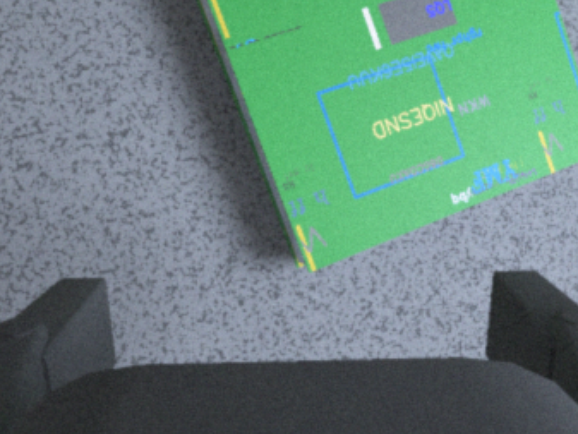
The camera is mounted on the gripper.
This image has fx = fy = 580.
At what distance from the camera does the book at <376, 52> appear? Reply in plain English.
The estimated depth of the book at <376, 52> from the camera is 21.8cm.
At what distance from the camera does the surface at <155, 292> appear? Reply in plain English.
The estimated depth of the surface at <155, 292> from the camera is 22.4cm.
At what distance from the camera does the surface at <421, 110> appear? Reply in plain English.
The estimated depth of the surface at <421, 110> from the camera is 22.1cm.
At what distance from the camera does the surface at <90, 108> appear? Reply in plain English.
The estimated depth of the surface at <90, 108> from the camera is 22.1cm.
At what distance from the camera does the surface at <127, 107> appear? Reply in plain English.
The estimated depth of the surface at <127, 107> from the camera is 22.3cm.
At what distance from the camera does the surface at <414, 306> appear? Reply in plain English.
The estimated depth of the surface at <414, 306> from the camera is 24.4cm.
